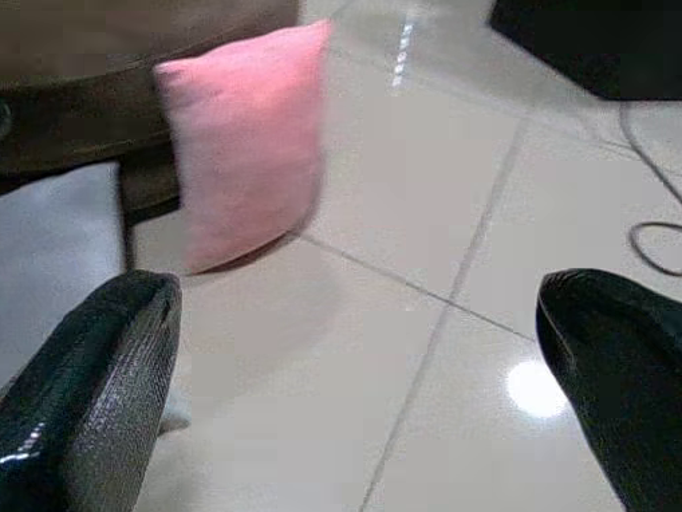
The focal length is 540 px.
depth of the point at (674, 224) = 109 centimeters.
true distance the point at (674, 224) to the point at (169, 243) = 97 centimeters.
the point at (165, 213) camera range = 99 centimeters.
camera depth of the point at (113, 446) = 7 centimeters.
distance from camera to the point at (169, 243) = 96 centimeters.
